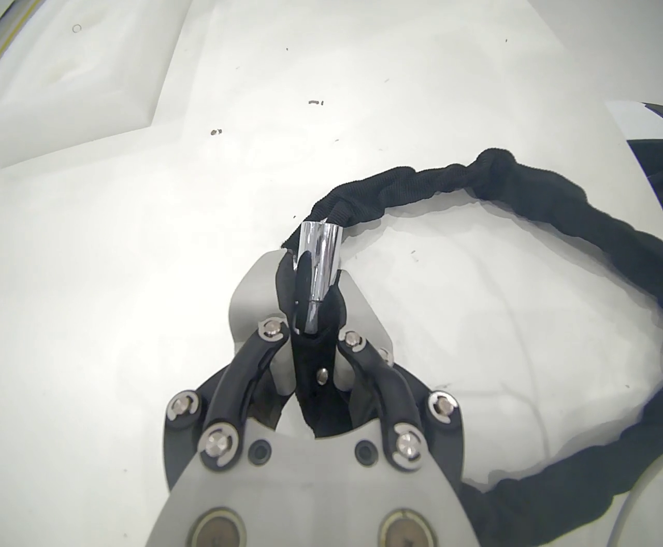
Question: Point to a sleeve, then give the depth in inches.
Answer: (524, 178), 4.7 inches

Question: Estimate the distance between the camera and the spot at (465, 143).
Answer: 6.1 inches

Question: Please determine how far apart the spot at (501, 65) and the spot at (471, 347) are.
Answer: 8.3 inches

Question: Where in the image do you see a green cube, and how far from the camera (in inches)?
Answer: not visible

